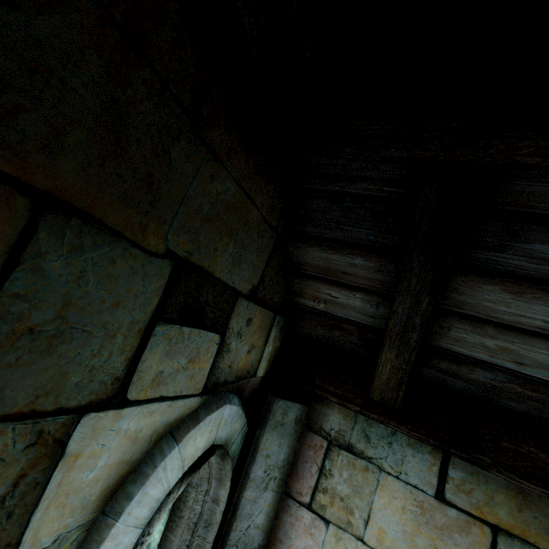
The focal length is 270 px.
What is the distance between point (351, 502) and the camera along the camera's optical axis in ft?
5.85

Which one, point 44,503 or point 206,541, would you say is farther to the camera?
point 206,541

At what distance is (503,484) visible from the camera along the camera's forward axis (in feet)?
5.13

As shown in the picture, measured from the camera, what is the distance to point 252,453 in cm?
183

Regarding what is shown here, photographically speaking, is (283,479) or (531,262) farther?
(283,479)

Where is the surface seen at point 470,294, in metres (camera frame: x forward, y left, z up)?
(1.39, -0.99, -0.10)

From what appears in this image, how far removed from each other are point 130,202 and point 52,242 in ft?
0.74

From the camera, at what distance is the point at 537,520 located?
4.85 feet

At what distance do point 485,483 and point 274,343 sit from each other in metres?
1.48

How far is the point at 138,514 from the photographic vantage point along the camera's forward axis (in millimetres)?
1086

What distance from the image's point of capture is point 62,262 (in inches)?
26.7

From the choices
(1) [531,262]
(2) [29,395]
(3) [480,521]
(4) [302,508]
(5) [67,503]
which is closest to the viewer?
(2) [29,395]

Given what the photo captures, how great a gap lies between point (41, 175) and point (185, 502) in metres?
2.02

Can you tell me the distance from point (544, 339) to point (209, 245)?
164cm

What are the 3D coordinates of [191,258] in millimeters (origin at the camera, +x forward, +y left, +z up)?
(1075, 324, 62)

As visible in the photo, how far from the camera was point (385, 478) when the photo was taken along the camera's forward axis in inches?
69.3

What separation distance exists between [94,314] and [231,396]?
1068 millimetres

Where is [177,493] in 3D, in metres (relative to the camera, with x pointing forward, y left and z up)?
(1.24, 0.44, -0.99)

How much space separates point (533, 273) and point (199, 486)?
2.19 m

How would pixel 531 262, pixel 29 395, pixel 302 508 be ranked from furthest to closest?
pixel 302 508 > pixel 531 262 > pixel 29 395

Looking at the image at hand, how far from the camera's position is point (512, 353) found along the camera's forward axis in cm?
143

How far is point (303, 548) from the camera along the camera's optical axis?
180 centimetres

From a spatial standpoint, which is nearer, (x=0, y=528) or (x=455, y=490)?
(x=0, y=528)
